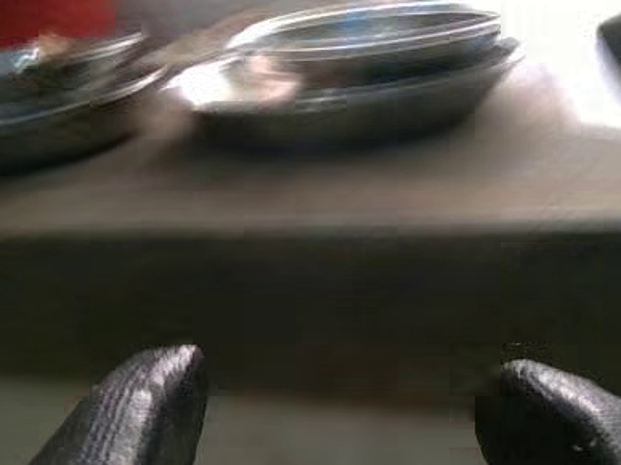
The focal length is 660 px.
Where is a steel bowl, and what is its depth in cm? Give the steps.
Pixel: (440, 39)
Opposite edges: (248, 54), (499, 28)
Apparent size = √((499 - 248)² + (54 - 28)²) = 252 px
Actual size ≈ 11.4 cm
Depth = focal length × actual size / apparent size = 660 × 11.4 / 252 = 29.9 cm
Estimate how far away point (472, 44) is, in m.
0.283
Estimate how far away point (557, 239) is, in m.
0.210
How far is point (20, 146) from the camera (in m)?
0.333
